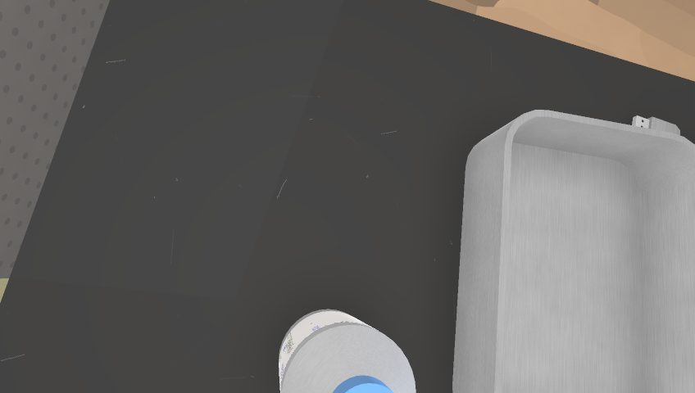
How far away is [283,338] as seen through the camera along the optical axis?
0.941ft

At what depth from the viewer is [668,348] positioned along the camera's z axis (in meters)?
0.307

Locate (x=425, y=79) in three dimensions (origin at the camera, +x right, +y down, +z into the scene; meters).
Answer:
(0.061, -0.092, 0.339)

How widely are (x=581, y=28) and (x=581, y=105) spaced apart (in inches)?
2.80

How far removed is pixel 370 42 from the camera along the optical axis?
1.103 ft

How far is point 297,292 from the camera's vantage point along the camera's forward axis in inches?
11.61

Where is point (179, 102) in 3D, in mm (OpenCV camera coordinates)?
(-118, -66, 304)

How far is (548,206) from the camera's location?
1.098ft

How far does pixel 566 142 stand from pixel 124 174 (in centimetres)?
31.7

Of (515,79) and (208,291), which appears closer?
(208,291)

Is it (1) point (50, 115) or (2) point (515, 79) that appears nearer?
(2) point (515, 79)

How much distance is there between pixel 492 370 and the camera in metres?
0.252

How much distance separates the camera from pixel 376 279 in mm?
306

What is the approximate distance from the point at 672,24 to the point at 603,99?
11.0 cm

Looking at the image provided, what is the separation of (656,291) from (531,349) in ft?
0.346

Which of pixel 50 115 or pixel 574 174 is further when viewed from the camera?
pixel 50 115

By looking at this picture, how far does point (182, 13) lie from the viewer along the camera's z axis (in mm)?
315
